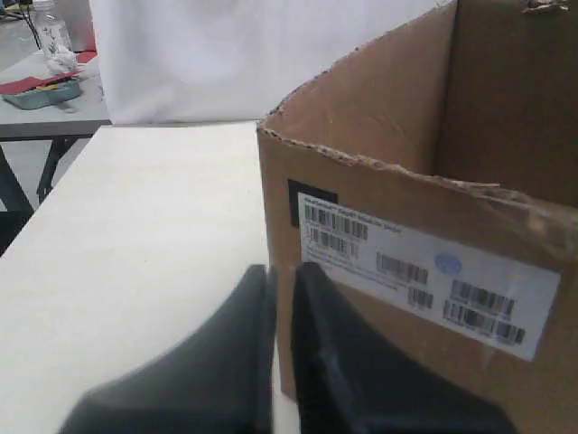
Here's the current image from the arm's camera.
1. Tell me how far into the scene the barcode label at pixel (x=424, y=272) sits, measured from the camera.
17.6 cm
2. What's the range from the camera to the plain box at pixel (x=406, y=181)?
15.9 cm
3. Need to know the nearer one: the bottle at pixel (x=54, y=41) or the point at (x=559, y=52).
The point at (x=559, y=52)
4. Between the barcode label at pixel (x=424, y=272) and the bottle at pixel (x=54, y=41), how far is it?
119.3 cm
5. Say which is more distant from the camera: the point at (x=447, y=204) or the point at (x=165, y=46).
The point at (x=165, y=46)
